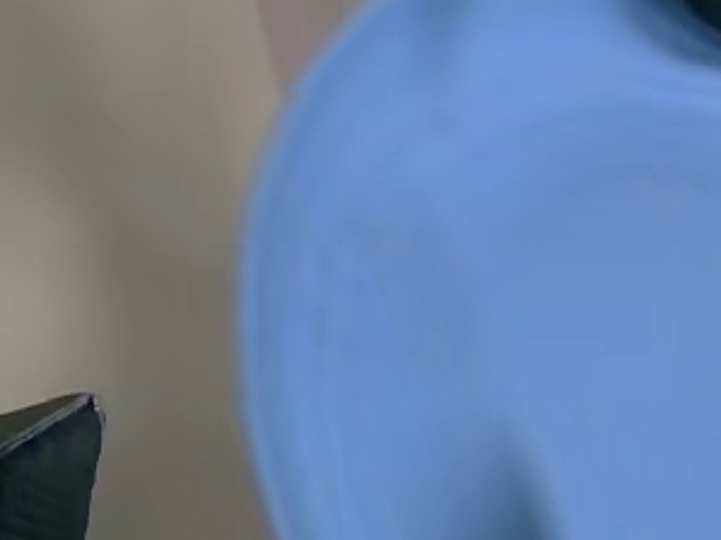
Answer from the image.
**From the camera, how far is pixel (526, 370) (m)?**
It's 0.158 metres away.

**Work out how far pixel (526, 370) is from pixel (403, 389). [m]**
I get 0.025 metres.

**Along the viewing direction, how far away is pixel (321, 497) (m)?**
Somewhere near 0.126 metres.

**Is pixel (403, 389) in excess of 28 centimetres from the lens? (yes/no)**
No.

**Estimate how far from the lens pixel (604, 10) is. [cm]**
The camera is 19.9 centimetres from pixel (604, 10).

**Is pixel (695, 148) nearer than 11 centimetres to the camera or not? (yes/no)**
No.

